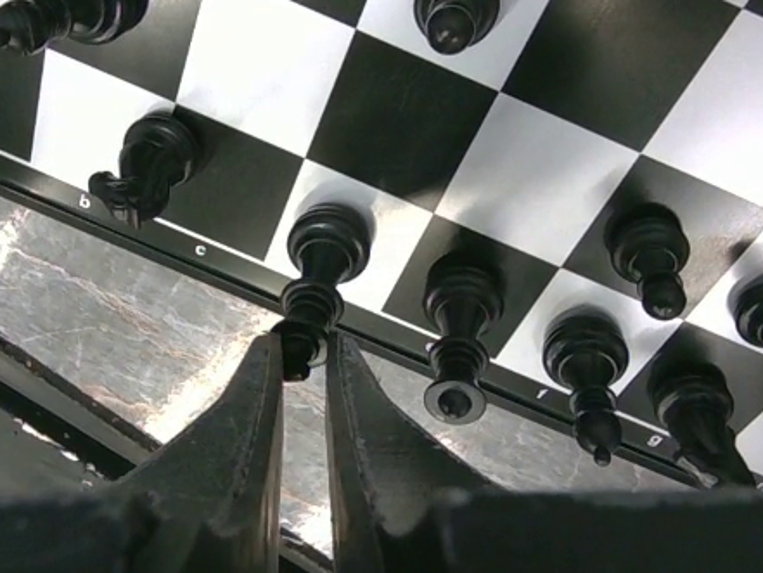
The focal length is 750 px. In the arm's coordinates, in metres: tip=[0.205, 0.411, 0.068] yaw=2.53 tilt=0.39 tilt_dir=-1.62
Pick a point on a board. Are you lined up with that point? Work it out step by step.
Board: pixel (692, 109)
Where the gripper would land: (323, 300)
Gap right in the image ≈ 0.071 m
Gap up in the image ≈ 0.042 m
Image right, in the arm's axes = (cos(yaw), sin(yaw)) = (cos(2.53), sin(2.53)) = (-0.819, 0.574)
Image up, in the arm's axes = (-sin(yaw), cos(yaw)) = (-0.574, -0.819)
Move = gap right × image right + gap up × image up = 0.071 × (-0.819, 0.574) + 0.042 × (-0.574, -0.819) = (-0.082, 0.006) m
Target = tip + move = (0.205, 0.411) + (-0.082, 0.006) = (0.123, 0.417) m
Length of the move = √((-0.082)² + 0.006²) = 0.082 m
Lined up (within 0.02 m)? 0.082 ≥ 0.02, so no
